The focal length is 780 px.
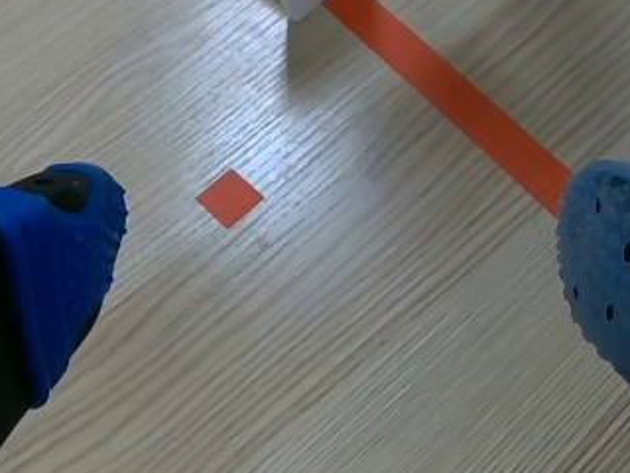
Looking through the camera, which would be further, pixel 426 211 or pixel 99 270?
pixel 426 211

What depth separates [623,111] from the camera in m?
0.328

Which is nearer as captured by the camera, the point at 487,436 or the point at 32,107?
the point at 487,436

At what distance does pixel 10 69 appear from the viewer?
0.343 metres

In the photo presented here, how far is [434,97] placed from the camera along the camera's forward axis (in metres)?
0.332

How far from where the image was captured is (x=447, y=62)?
338 millimetres

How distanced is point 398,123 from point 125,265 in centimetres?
12.8

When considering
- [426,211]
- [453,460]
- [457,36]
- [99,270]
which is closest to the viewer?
[99,270]

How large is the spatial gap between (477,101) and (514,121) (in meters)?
0.018

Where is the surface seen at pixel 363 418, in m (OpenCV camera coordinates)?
(0.017, 0.065, 0.288)

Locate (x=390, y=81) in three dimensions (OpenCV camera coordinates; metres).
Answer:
(0.033, -0.068, 0.336)

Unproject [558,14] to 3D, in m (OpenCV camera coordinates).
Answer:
(0.109, -0.100, 0.345)

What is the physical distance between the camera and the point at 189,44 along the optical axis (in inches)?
13.59

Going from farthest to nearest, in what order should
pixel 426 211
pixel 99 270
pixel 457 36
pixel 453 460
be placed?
pixel 457 36, pixel 426 211, pixel 453 460, pixel 99 270

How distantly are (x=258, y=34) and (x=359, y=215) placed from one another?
0.325ft

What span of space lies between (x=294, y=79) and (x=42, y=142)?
11.4 centimetres

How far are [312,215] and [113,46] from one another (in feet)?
0.408

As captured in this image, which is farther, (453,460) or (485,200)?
(485,200)

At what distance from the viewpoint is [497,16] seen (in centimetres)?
34.6

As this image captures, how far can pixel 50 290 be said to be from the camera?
0.104 meters

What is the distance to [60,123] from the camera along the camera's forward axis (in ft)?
1.094

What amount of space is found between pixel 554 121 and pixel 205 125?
0.485 feet

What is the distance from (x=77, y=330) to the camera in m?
0.114
